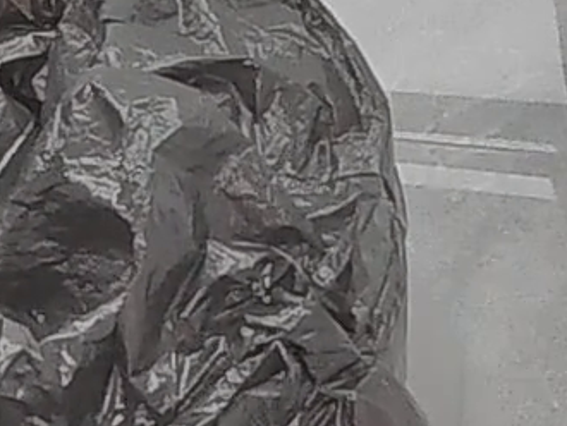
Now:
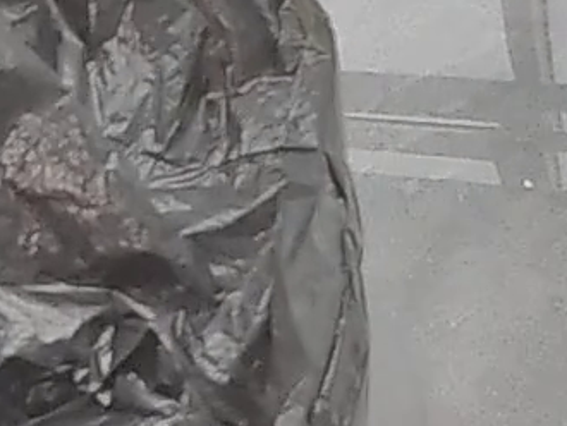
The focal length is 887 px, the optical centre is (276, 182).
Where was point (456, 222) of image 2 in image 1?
[490, 224]
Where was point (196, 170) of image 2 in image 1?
[313, 184]
